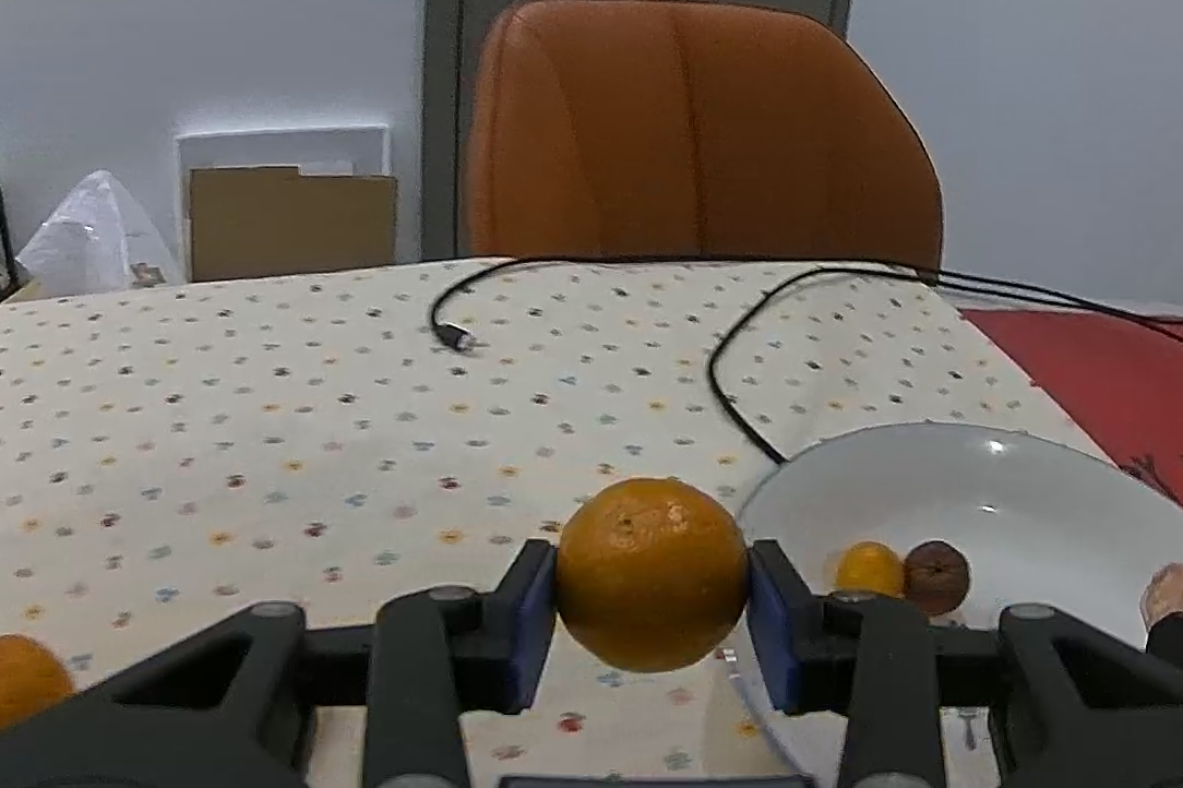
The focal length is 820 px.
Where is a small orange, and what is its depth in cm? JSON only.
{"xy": [649, 561], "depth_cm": 13.3}
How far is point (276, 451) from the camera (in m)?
0.312
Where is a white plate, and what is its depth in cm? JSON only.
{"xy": [1055, 526], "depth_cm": 29.0}
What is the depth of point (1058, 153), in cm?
105.6
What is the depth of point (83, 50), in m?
1.256
